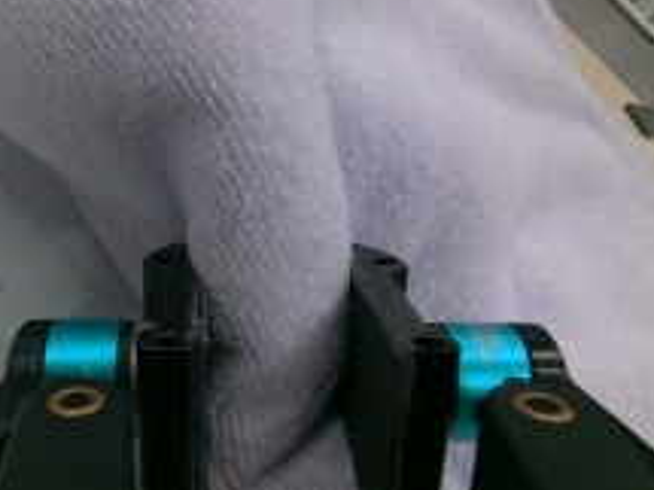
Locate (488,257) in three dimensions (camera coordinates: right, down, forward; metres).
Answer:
(0.029, 0.002, 0.129)

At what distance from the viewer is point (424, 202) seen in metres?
0.117

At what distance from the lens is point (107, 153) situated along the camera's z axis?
0.264 ft

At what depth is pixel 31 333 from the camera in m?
0.073

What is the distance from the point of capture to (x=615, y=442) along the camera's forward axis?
0.070 m

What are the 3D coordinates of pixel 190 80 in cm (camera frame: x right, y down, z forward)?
(-1.6, -1.9, 7.5)

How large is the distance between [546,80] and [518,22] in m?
0.017

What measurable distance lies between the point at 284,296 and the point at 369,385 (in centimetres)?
1.5

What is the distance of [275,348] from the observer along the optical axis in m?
0.082

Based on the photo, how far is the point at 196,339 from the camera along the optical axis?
2.80 inches

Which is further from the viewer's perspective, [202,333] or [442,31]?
[442,31]

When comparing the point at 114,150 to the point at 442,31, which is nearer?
the point at 114,150

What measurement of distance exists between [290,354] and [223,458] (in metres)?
0.016

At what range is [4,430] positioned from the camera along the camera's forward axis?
65mm

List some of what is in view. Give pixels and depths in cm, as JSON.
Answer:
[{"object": "terry cloth", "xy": [290, 101], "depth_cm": 8.1}]

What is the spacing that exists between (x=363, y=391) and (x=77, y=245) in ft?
0.197

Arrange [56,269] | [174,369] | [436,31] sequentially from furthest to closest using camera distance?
[436,31] → [56,269] → [174,369]

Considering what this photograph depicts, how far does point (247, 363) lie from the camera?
8.1cm
